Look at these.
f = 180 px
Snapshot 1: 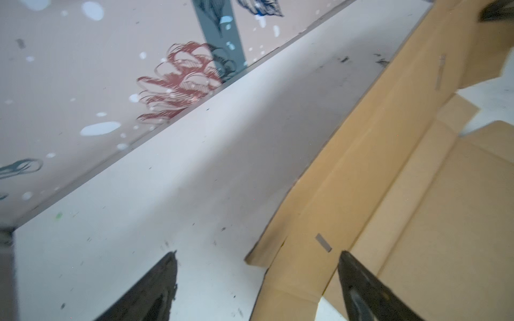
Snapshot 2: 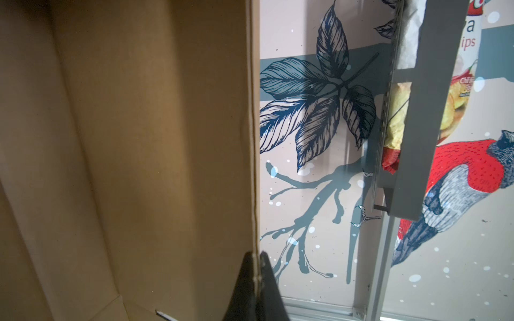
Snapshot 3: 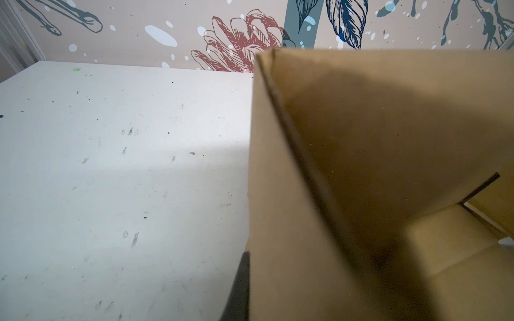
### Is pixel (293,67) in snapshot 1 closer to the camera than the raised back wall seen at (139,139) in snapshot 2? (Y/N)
N

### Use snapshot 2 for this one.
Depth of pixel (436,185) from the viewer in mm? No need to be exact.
Roughly 406 mm

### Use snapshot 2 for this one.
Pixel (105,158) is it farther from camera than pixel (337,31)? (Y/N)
N

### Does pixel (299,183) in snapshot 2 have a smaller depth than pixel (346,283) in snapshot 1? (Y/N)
N

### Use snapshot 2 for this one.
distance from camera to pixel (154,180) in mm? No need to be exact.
Roughly 134 mm

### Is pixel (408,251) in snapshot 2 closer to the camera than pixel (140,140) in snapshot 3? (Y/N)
N

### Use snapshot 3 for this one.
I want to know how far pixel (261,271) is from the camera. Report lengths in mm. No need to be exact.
Roughly 83 mm

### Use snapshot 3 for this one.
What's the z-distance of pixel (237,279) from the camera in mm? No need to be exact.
Roughly 74 mm

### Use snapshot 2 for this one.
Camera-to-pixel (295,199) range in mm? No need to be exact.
Roughly 485 mm

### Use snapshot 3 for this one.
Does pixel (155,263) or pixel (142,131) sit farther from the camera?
Pixel (142,131)

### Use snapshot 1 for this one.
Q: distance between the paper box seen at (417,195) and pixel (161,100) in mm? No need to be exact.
Roughly 529 mm

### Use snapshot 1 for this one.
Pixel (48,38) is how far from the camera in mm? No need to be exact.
Roughly 260 mm

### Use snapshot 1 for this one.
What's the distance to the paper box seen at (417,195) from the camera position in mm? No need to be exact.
Roughly 293 mm

